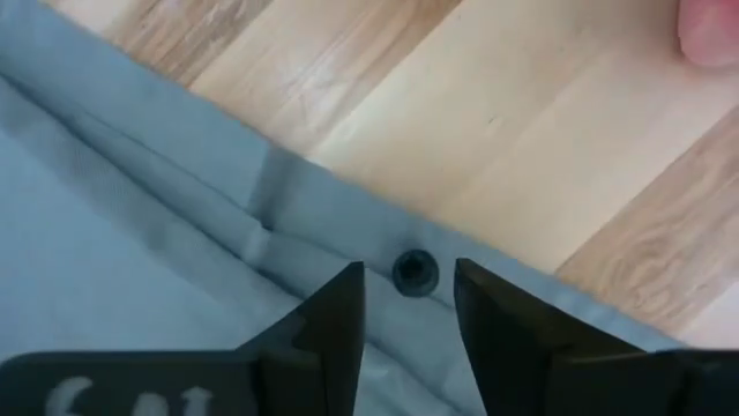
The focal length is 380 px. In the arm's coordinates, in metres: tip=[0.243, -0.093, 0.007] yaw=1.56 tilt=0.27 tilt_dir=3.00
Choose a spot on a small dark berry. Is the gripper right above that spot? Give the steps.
Small dark berry: pixel (413, 272)
Going straight down, the gripper lands at: (402, 265)
Offset right in the image ≈ 0.003 m
Offset up in the image ≈ -0.003 m
Image right, in the arm's axes = (cos(yaw), sin(yaw)) = (cos(1.56), sin(1.56)) = (0.011, 1.000)
Image up, in the arm's axes = (-sin(yaw), cos(yaw)) = (-1.000, 0.011)
Move = offset right × image right + offset up × image up = 0.003 × (0.011, 1.000) + (-0.003) × (-1.000, 0.011) = (0.003, 0.003) m
Target = tip + move = (0.243, -0.093) + (0.003, 0.003) = (0.246, -0.090) m
Length of the move = √(0.003² + 0.003²) = 0.004 m
Lined up (within 0.02 m)? 0.004 < 0.02, so yes
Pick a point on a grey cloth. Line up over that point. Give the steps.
Grey cloth: pixel (140, 255)
Going straight down, the gripper lands at: (402, 265)
Offset right in the image ≈ -0.087 m
Offset up in the image ≈ 0.004 m
Image right, in the arm's axes = (cos(yaw), sin(yaw)) = (cos(1.56), sin(1.56)) = (0.011, 1.000)
Image up, in the arm's axes = (-sin(yaw), cos(yaw)) = (-1.000, 0.011)
Move = offset right × image right + offset up × image up = -0.087 × (0.011, 1.000) + 0.004 × (-1.000, 0.011) = (-0.005, -0.087) m
Target = tip + move = (0.243, -0.093) + (-0.005, -0.087) = (0.238, -0.180) m
Length of the move = √((-0.005)² + (-0.087)²) = 0.087 m
Lined up before the move (within 0.02 m)? 0.087 ≥ 0.02, so no
